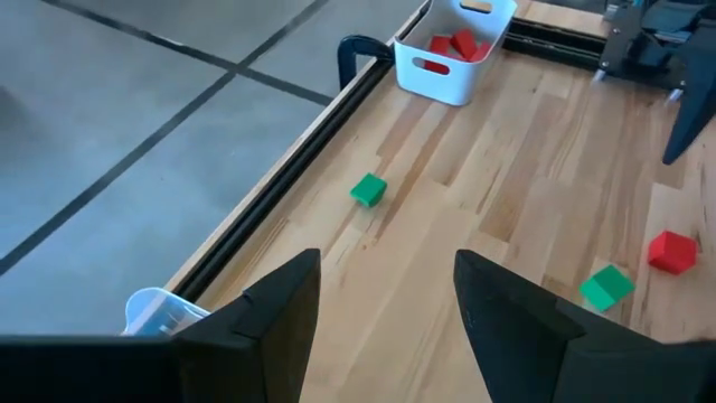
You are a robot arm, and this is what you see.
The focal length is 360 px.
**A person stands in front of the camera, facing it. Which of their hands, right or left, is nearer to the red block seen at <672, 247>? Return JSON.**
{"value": "left"}

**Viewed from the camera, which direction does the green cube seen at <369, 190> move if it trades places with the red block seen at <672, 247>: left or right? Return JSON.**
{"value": "right"}

